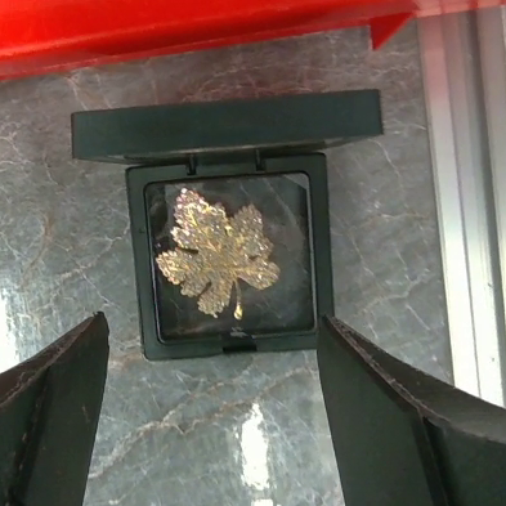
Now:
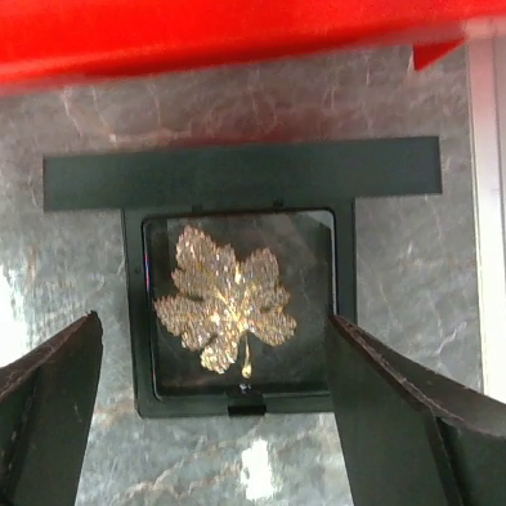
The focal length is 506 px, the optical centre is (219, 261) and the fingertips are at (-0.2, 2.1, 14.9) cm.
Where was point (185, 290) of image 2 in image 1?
[183, 245]
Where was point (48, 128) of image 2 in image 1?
[59, 109]
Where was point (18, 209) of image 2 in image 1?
[35, 182]
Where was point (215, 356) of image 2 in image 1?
[210, 301]
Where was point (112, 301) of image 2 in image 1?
[119, 260]
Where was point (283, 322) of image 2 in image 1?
[269, 268]
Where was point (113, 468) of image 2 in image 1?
[125, 409]
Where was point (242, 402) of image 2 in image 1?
[235, 343]
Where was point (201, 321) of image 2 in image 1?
[197, 271]
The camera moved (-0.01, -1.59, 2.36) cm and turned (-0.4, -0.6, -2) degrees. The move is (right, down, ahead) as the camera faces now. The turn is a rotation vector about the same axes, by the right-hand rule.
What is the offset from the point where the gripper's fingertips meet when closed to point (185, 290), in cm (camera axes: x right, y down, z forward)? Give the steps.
In image 1: (183, 245)
Lens distortion: small
With the camera's turn undone = (183, 245) rotated by (0.4, 0.6, 2) degrees = (189, 240)
Disparity in y = 240 - 290 = -50 px
Pixels from centre = 240 - 261 = -21 px
Depth = (focal length * move down - pixels from centre * move ahead) / disparity = (506 * (-1.59) - (-21) * 2.36) / (-50) = (-804.54 - (-49.56)) / (-50) = -754.98 / (-50) = 15.1 cm
Right of the camera = (x - centre x) * depth / focal length = (185 - 219) * 15.1 / 506 = -1.0 cm
Down from the camera = (y - centre y) * depth / focal length = (290 - 261) * 15.1 / 506 = 0.9 cm
Offset = (right, down, depth) - fingertips = (-1.0, 0.9, 15.1) - (-0.2, 2.1, 14.9) = (-0.8, -1.2, 0.2) cm
Is that point where the fingertips would close? maybe
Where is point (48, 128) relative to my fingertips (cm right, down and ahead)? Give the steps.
In image 1: (59, 109)
Lens distortion: small
With the camera's turn undone = (59, 109) rotated by (0.4, 0.6, 2) degrees = (70, 100)
Disparity in y = 100 - 128 = -28 px
Pixels from centre = 100 - 261 = -161 px
Depth = (focal length * move down - pixels from centre * move ahead) / disparity = (506 * (-1.59) - (-161) * 2.36) / (-28) = (-804.54 - (-379.96)) / (-28) = -424.58 / (-28) = 15.2 cm
Right of the camera = (x - centre x) * depth / focal length = (48 - 219) * 15.2 / 506 = -5.1 cm
Down from the camera = (y - centre y) * depth / focal length = (128 - 261) * 15.2 / 506 = -4.0 cm
Offset = (right, down, depth) - fingertips = (-5.1, -4.0, 15.2) - (-0.2, 2.1, 14.9) = (-4.9, -6.1, 0.3) cm
Is that point where the fingertips would close? no
